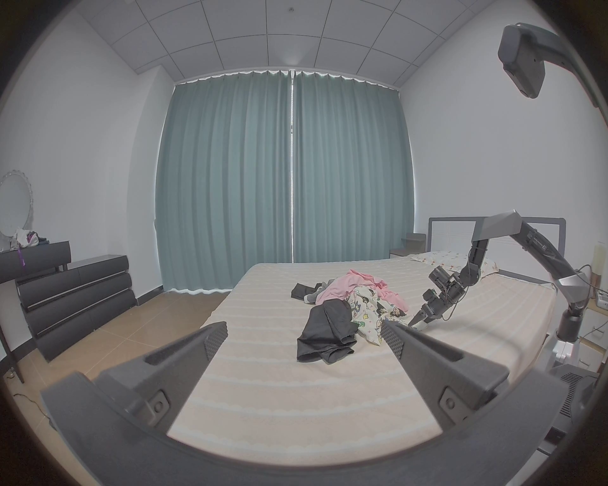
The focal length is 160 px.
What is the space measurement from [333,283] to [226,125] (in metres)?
2.070

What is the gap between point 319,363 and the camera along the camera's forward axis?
0.366 meters

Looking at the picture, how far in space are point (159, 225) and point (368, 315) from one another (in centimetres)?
228.0

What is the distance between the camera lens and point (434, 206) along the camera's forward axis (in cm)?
157.1

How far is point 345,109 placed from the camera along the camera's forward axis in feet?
5.542

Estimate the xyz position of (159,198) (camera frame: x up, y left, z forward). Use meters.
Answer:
(0.536, 1.735, 1.548)

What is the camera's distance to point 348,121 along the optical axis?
171.1cm

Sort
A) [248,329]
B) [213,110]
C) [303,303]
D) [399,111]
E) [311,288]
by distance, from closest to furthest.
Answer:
[248,329]
[303,303]
[311,288]
[213,110]
[399,111]

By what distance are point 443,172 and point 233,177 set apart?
2.322m

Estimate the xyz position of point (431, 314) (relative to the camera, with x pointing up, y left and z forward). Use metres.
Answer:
(-0.222, -0.398, 0.398)

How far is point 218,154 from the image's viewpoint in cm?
159.6

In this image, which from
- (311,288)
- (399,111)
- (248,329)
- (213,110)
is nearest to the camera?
(248,329)

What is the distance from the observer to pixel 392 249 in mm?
1988

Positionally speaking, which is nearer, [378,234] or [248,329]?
[248,329]

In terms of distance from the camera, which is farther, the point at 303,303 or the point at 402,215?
the point at 402,215

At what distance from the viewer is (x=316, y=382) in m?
0.304

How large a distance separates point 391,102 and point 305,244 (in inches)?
95.23

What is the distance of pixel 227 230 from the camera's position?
171.6 centimetres

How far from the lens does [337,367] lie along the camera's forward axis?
0.346 m

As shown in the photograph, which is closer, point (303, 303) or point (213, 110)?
point (303, 303)

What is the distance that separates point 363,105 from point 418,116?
0.754 metres

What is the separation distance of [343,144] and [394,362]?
2.052 metres

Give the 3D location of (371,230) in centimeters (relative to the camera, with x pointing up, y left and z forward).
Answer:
(15.0, -83.9, 189.8)
